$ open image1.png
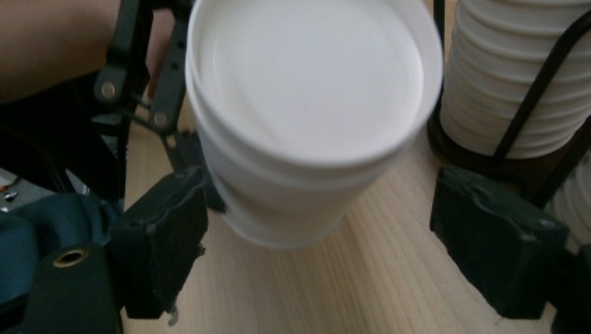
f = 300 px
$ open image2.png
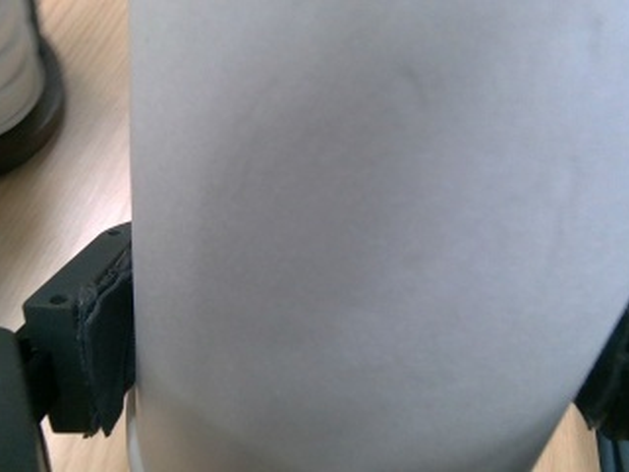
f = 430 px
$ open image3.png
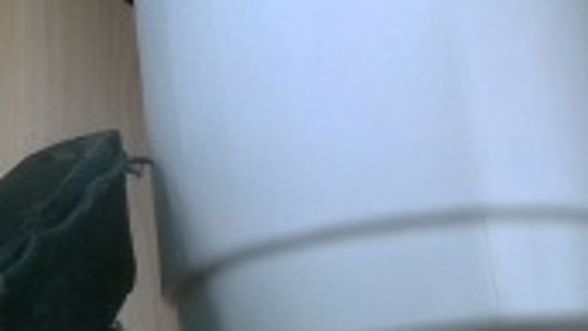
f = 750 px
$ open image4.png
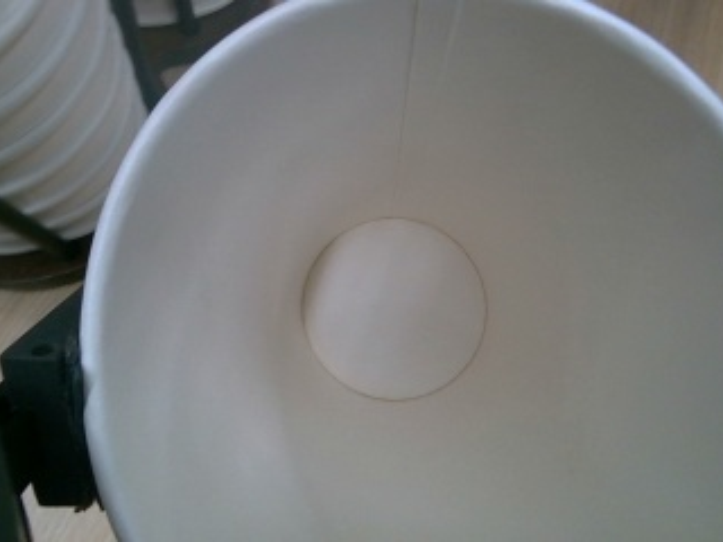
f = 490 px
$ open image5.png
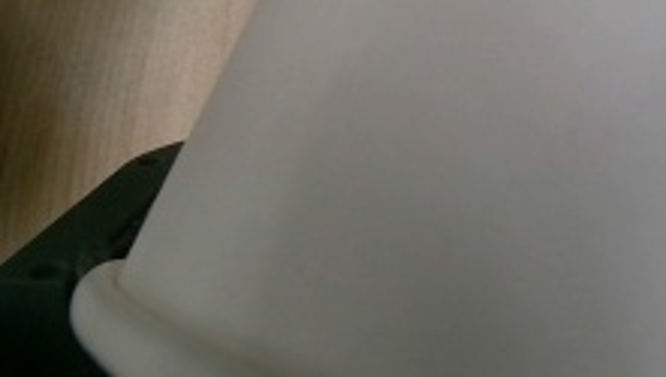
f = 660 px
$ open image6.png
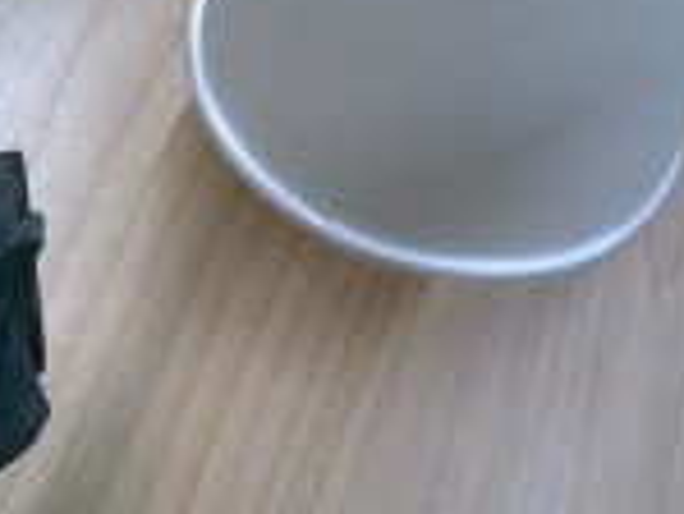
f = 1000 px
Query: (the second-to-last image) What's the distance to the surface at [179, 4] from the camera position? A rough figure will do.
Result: approx. 16 centimeters
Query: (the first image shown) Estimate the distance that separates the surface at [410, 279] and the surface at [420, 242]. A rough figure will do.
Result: approx. 3 centimeters
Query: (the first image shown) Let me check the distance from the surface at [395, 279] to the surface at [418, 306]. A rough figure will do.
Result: approx. 2 centimeters
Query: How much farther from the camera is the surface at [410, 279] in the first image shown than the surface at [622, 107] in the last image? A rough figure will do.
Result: 7 centimeters
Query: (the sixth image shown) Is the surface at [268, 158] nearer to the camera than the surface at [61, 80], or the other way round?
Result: the surface at [268, 158]
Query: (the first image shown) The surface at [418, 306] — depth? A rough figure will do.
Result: approx. 19 centimeters
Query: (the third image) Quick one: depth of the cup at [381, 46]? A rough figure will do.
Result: approx. 9 centimeters
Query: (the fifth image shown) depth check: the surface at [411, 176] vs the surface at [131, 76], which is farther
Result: the surface at [131, 76]
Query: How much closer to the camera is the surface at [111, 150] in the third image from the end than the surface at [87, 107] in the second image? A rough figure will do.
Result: 6 centimeters
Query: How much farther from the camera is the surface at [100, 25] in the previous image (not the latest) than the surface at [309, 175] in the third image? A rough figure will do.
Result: 7 centimeters
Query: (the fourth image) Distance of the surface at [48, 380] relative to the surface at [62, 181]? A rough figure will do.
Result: approx. 9 centimeters
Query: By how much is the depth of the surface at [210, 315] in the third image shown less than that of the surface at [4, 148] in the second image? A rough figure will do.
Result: 7 centimeters
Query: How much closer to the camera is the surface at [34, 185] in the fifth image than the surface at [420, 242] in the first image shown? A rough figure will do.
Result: 5 centimeters
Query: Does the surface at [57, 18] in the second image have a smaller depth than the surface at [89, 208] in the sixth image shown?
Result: no
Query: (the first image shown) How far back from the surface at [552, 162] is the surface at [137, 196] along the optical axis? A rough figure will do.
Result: approx. 11 centimeters
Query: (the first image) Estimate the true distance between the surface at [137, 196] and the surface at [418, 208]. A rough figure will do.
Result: approx. 27 centimeters
